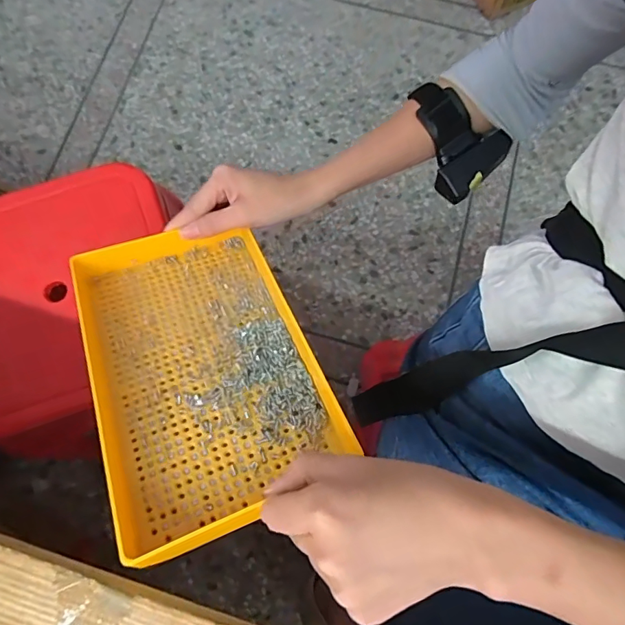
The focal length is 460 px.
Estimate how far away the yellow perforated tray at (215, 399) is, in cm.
34.2
